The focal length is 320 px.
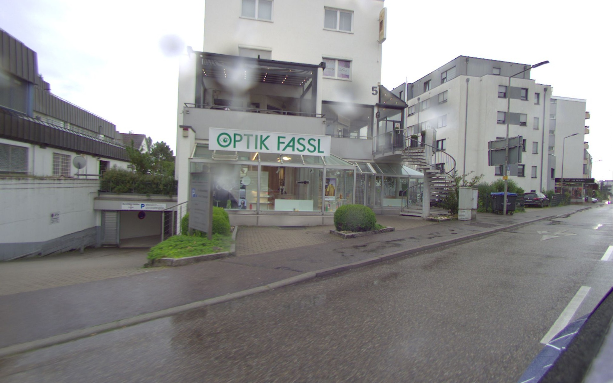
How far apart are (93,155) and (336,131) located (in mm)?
22269

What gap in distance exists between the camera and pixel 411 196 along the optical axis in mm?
20799

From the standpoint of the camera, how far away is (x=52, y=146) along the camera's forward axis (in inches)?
868

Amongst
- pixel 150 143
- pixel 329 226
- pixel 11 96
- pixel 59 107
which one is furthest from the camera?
pixel 150 143

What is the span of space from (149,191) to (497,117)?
3589 cm

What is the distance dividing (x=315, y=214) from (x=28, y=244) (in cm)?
1181

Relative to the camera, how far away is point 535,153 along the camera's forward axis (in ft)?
123

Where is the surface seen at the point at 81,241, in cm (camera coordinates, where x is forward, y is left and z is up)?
(1744, 1215, -284)

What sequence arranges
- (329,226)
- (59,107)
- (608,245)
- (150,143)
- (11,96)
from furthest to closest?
1. (150,143)
2. (59,107)
3. (11,96)
4. (329,226)
5. (608,245)

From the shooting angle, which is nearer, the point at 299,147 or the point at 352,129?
the point at 299,147

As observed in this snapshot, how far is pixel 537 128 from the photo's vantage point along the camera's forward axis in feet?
124

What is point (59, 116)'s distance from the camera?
3150 centimetres

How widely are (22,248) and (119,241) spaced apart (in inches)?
350

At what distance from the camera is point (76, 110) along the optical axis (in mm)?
34803

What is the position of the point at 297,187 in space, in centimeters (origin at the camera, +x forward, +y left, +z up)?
(1917, 28, 5)

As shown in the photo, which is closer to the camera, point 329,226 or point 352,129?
point 329,226

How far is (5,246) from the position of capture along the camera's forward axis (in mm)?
11680

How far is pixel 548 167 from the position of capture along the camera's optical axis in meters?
38.2

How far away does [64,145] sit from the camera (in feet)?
76.2

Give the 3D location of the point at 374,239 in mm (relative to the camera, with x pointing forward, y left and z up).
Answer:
(8885, -2030, -1406)

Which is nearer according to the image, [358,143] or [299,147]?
[299,147]

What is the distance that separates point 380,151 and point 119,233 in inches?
731

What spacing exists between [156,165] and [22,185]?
10.9 m
